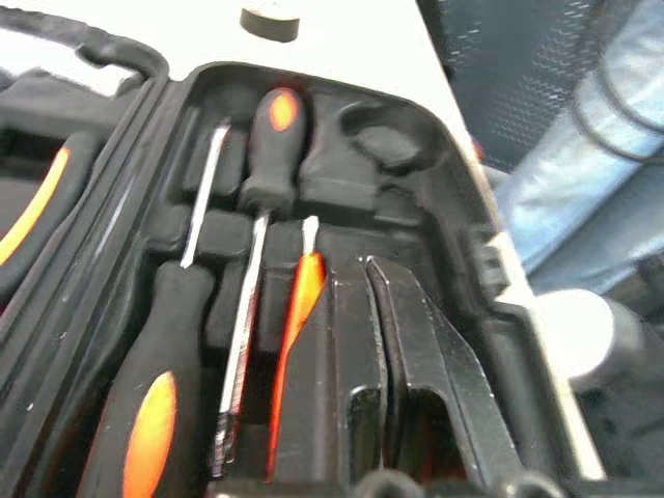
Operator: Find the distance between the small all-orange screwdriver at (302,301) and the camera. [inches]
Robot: 5.2 inches.
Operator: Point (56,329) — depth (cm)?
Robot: 10.2 centimeters.
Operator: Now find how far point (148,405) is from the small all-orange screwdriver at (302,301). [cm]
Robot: 5.3 centimeters.
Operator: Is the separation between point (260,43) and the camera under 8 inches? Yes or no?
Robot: No.
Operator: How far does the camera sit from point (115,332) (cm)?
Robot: 10.9 centimeters.
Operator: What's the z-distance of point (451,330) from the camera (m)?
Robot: 0.069 meters.
